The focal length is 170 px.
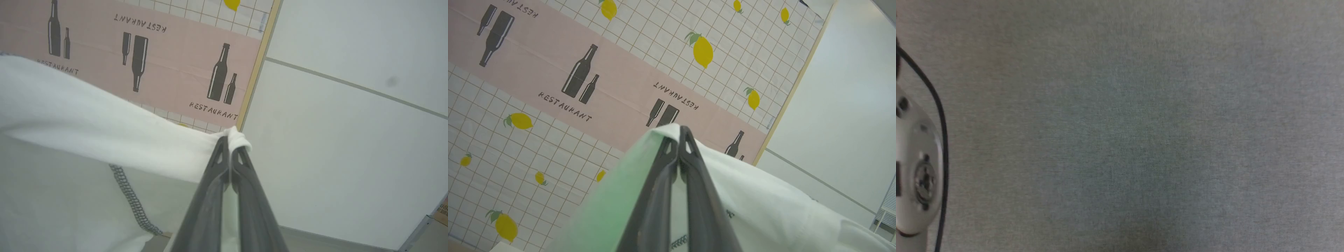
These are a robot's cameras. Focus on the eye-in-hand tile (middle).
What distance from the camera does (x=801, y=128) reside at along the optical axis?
718 millimetres

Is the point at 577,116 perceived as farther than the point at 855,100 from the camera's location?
No

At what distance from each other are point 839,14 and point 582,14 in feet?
3.45

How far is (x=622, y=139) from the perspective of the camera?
1.986 feet

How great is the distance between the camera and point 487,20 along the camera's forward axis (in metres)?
0.53

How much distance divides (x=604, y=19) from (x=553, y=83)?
27.6 centimetres

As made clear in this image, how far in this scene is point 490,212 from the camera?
0.58 m

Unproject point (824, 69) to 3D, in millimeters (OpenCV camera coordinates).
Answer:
(660, -218, 708)

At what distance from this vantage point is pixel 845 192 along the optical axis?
86.9cm

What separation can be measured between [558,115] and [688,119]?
17.76 inches

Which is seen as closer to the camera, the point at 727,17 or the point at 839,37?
the point at 727,17

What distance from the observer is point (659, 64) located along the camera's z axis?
60.3 centimetres

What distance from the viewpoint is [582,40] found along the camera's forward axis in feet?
1.86

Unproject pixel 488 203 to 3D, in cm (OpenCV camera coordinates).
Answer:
(-66.9, 30.8, 57.9)

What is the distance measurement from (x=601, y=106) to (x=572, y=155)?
0.20 meters

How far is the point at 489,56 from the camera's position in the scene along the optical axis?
0.54m

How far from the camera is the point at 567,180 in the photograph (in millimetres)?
596

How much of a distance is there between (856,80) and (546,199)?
139.0 centimetres

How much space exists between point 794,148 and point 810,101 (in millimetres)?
210

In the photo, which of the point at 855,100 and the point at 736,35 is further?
the point at 855,100

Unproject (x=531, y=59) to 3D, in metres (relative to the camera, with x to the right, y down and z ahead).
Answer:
(-0.472, -0.204, 0.556)
